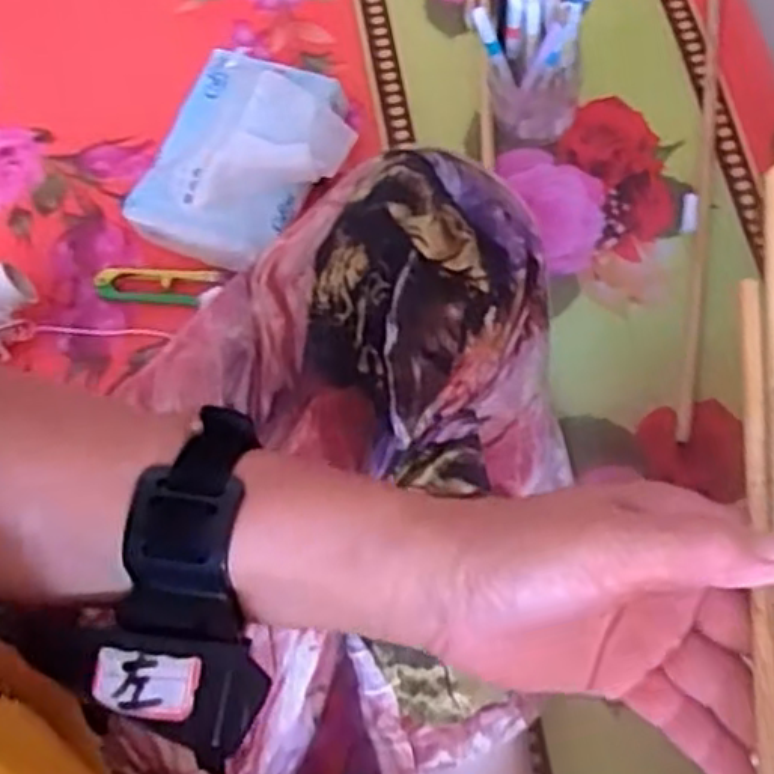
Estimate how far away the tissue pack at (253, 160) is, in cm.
61.0
